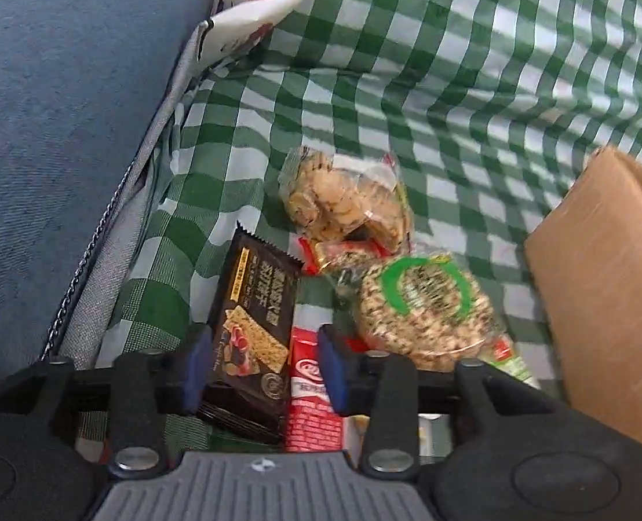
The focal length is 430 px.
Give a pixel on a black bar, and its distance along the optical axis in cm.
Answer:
(258, 324), 21.3 cm

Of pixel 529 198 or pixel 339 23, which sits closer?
pixel 339 23

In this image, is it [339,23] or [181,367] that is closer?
[181,367]

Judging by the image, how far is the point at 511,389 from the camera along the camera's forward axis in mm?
86

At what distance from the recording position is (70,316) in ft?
0.58

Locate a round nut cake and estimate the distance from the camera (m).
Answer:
(423, 309), 0.237 m

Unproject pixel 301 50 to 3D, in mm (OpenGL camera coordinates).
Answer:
(-17, 236, -443)

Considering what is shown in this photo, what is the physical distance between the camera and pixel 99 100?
158 millimetres

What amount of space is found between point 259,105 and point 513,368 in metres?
0.31

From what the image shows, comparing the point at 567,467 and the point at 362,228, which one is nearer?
the point at 567,467

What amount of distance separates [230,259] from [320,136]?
7.89 inches

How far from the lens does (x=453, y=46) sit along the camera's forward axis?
433 millimetres

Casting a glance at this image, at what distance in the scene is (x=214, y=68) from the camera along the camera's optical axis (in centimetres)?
39.4

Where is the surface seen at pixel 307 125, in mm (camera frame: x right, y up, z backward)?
(-11, 128, -396)

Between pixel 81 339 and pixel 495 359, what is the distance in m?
0.23

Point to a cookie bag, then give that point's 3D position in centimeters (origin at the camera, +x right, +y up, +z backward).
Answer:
[342,197], at (1.4, 4.1, -27.7)

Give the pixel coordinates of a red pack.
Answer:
(310, 393)

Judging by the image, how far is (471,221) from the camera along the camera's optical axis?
379mm

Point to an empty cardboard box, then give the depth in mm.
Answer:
(626, 283), 250 mm

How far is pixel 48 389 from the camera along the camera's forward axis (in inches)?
2.84

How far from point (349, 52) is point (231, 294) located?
355 millimetres

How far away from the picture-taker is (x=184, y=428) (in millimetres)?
168
